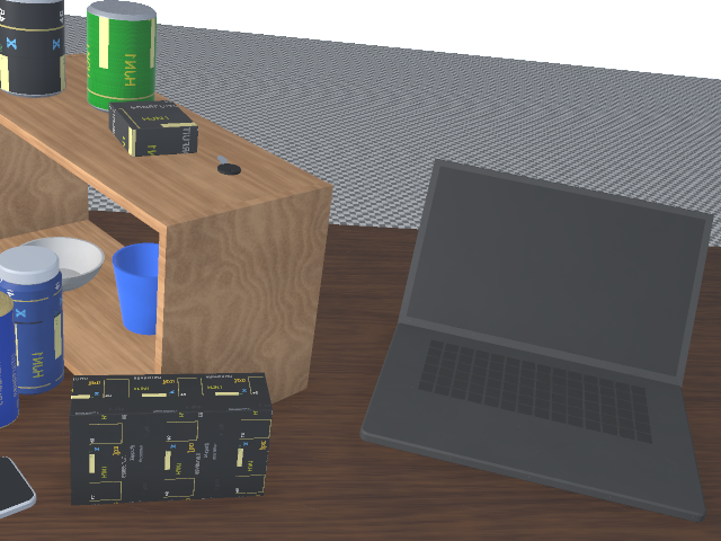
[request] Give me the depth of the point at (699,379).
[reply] 1136 mm
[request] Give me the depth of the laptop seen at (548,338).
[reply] 1116 mm
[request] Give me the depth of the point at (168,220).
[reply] 770 mm
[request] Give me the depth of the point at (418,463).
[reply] 915 mm
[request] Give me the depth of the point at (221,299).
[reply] 845 mm
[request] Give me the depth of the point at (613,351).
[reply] 1106 mm
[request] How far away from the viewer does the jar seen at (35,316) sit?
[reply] 880 mm
